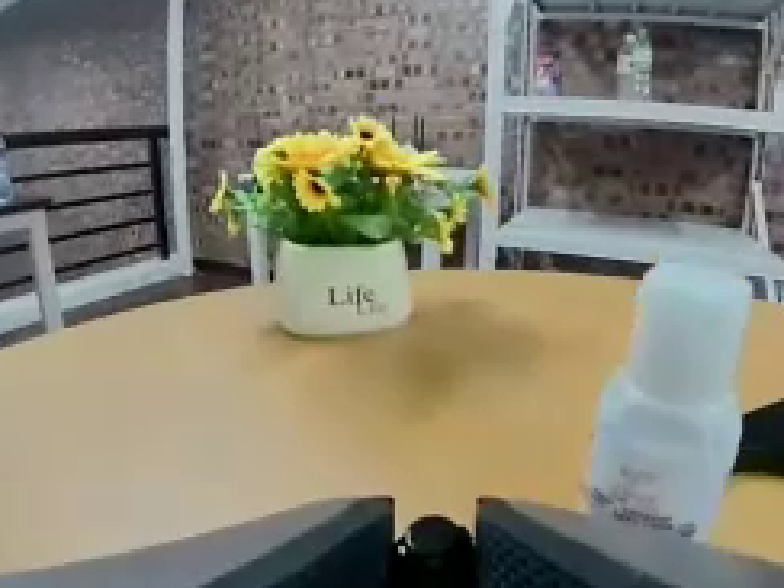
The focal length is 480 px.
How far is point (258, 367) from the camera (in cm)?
35.8
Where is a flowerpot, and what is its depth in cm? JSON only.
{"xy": [326, 290], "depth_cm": 40.2}
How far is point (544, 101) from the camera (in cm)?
142.6
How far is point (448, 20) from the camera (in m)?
2.18
